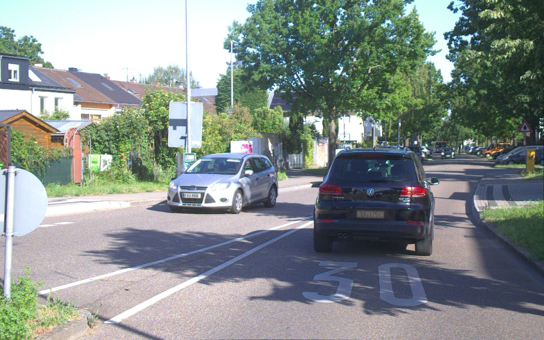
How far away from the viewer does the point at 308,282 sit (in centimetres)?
1143

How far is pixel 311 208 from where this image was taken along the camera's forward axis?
83.0 feet

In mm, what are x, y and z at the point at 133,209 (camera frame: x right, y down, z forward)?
(-3306, 1035, 23435)

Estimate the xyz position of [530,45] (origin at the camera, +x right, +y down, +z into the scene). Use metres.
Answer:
(4.42, -2.04, 16.48)

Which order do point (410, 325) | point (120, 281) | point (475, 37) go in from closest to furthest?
point (410, 325) → point (120, 281) → point (475, 37)

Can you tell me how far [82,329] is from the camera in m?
7.64

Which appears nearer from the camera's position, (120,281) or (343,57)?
(120,281)

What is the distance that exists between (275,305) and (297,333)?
1435 millimetres

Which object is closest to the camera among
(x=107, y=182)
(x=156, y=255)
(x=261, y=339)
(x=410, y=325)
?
(x=261, y=339)

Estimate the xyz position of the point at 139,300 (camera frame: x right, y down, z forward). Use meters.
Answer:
(-1.31, 1.33, 9.72)

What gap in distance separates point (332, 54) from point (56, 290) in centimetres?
4879

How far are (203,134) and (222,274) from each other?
22.9 meters

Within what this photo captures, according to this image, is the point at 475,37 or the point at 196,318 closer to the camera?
the point at 196,318

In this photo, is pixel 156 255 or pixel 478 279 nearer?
pixel 478 279

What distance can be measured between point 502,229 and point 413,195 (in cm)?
672

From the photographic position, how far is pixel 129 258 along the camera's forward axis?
13.6 m

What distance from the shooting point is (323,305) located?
984 cm

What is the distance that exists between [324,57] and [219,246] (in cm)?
4125

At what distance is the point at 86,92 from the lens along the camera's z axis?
72.4 meters

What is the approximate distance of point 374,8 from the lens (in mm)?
55831

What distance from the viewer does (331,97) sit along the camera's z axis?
58797 mm

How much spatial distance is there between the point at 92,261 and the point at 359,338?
5.89 m

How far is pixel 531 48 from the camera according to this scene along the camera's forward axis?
55.1 ft
